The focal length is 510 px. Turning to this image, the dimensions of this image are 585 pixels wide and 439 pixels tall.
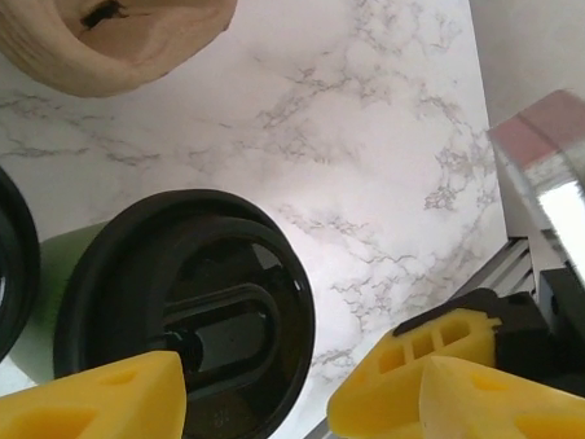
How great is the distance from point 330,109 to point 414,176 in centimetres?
12.7

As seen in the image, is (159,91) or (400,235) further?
(400,235)

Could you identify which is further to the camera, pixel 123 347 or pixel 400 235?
pixel 400 235

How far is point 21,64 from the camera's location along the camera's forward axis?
178mm

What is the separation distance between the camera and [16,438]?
0.067m

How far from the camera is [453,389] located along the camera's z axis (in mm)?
77

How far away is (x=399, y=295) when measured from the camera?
17.26 inches

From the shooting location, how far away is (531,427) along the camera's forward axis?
0.226ft

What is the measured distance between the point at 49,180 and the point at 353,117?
9.49 inches

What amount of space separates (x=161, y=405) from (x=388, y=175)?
1.224 ft

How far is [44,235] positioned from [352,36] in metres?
0.281

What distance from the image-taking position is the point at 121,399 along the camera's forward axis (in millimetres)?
72

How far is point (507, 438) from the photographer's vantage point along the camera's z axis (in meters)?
0.063

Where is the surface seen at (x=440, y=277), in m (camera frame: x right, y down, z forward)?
(0.145, 0.057, 0.493)

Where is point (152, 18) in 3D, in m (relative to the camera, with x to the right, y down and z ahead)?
(-0.055, -0.079, 0.199)

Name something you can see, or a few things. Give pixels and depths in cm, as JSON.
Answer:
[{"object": "takeout coffee", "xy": [192, 333], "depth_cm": 13.7}]

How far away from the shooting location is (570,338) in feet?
0.483

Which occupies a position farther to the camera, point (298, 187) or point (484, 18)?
point (484, 18)
